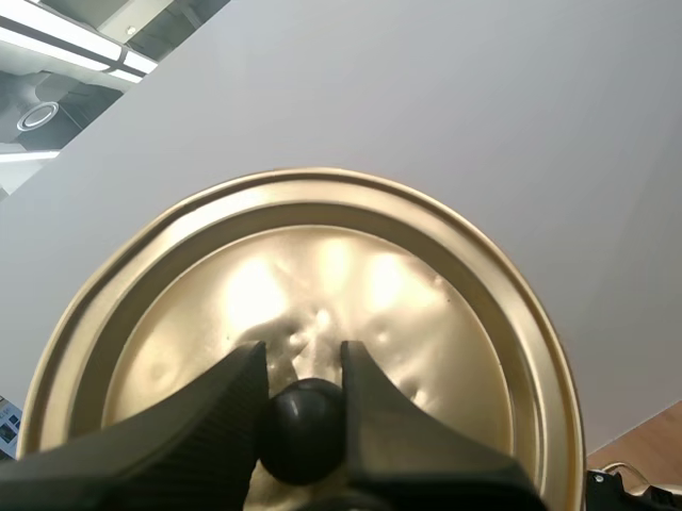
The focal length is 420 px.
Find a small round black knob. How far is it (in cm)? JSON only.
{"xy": [302, 423], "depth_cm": 11.3}
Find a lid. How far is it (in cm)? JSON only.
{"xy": [302, 260], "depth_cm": 15.1}
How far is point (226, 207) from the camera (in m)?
0.15
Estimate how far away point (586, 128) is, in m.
0.48
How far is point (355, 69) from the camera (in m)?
0.44
